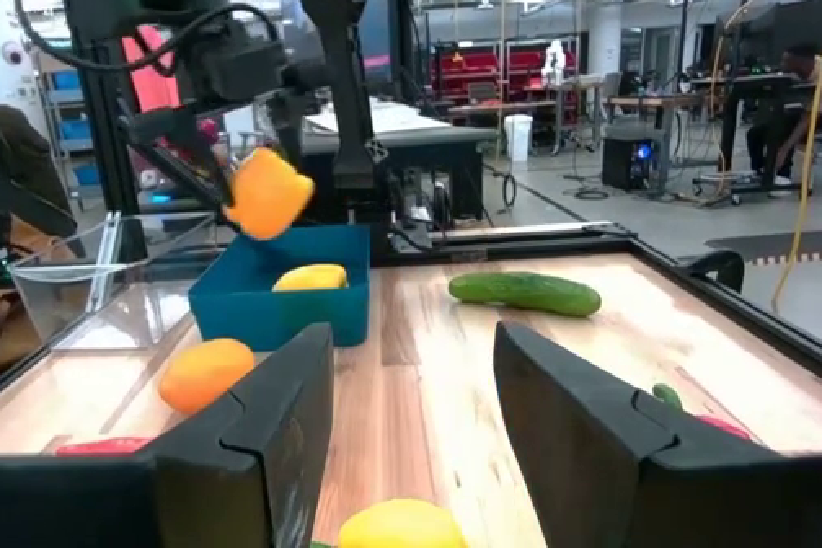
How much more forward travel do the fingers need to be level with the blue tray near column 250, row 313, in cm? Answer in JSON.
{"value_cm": 37.8}

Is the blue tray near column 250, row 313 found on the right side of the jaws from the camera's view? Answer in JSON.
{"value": false}

